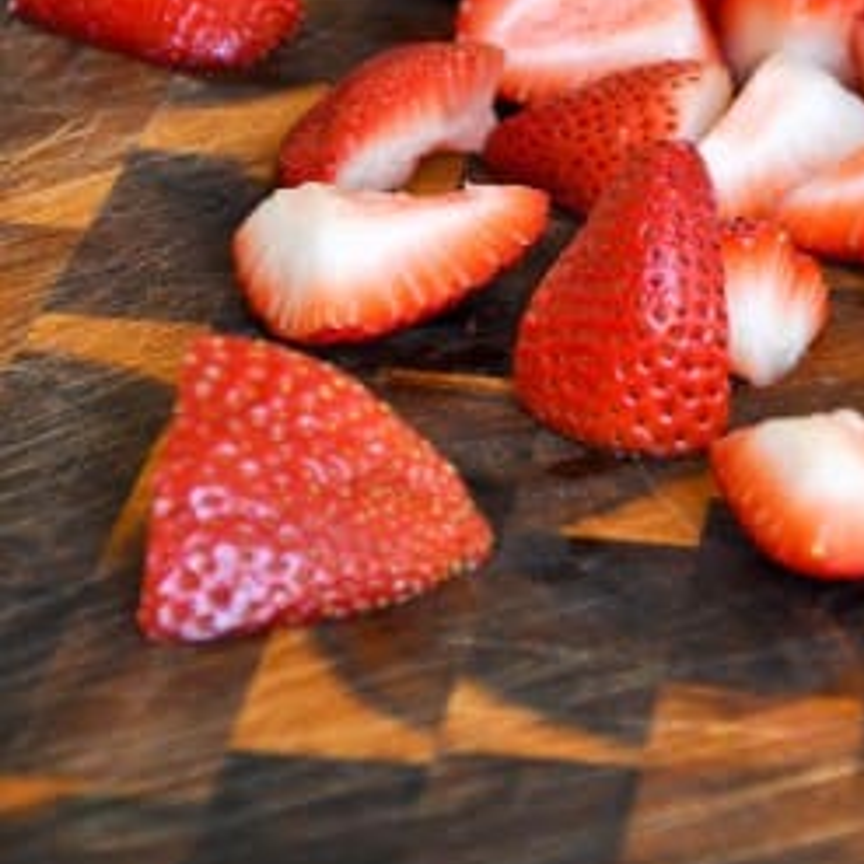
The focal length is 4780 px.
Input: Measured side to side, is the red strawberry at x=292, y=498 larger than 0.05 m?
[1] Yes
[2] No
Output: 2
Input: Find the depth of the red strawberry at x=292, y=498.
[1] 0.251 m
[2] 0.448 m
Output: 2
